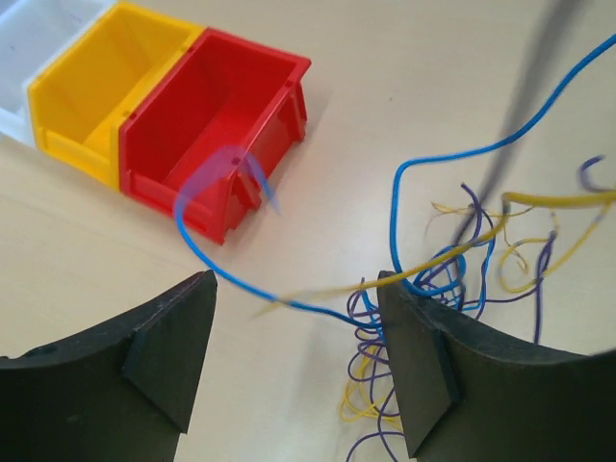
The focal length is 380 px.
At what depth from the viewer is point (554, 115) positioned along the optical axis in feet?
1.239

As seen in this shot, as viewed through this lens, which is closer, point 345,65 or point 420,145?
point 420,145

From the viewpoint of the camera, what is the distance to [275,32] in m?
0.473

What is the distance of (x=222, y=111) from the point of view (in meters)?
0.422

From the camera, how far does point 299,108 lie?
0.360 m

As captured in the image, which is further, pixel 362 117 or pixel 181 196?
pixel 362 117

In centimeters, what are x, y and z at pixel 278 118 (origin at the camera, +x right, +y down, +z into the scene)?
(-2.9, -10.6, 34.0)

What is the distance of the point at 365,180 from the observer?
1.218ft

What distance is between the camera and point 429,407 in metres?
0.086

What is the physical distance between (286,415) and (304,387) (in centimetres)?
2.5

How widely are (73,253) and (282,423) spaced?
0.263 m

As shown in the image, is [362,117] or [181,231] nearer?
[181,231]

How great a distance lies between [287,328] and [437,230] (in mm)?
160

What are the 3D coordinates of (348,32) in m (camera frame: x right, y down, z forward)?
(0.047, -0.250, 0.458)

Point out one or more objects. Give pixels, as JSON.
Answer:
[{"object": "blue wire", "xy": [289, 303]}]

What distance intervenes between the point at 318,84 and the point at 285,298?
0.251 m

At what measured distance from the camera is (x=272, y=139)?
0.349 meters

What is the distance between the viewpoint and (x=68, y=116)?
15.56 inches
